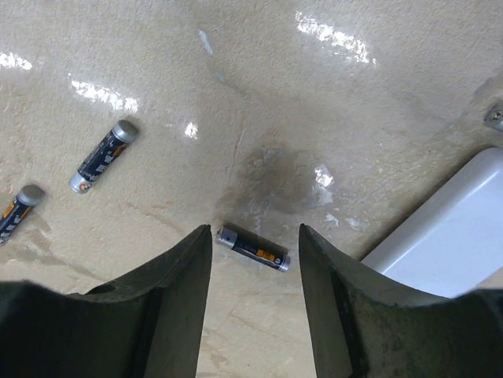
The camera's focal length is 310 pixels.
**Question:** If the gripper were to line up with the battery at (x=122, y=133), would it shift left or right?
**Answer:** For the battery at (x=122, y=133), it's left.

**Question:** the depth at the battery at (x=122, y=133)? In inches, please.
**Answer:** Maybe 5.2 inches.

